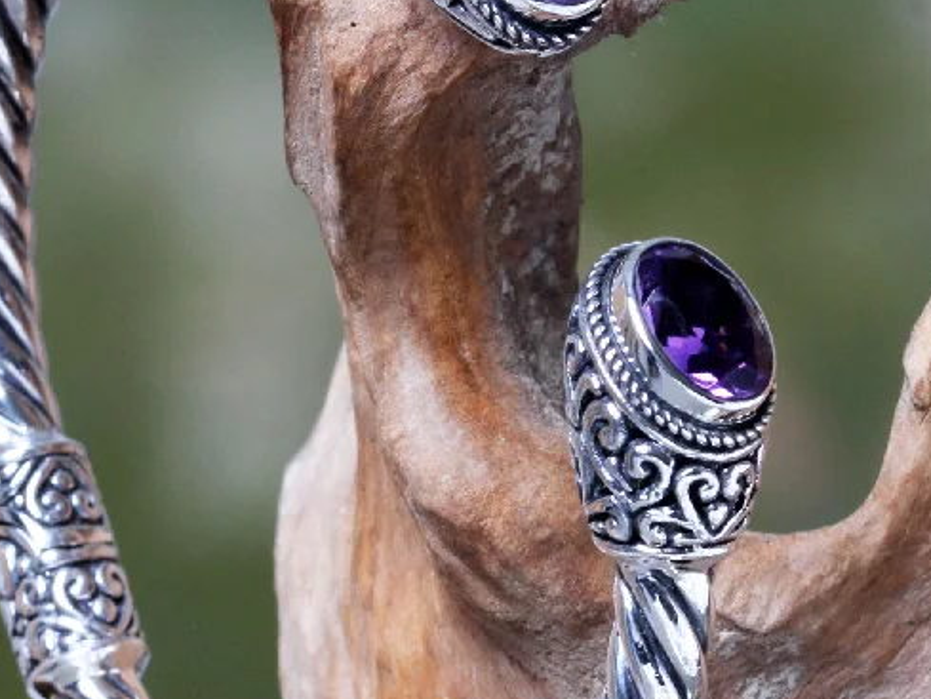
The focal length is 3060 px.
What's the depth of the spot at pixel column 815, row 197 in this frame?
20.3 centimeters.
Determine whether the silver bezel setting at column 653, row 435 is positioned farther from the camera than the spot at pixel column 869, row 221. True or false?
False.
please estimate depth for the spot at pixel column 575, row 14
15.1 centimeters.
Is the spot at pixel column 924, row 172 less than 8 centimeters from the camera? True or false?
False.
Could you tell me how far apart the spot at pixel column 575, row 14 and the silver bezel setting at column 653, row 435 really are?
2.3 centimeters.
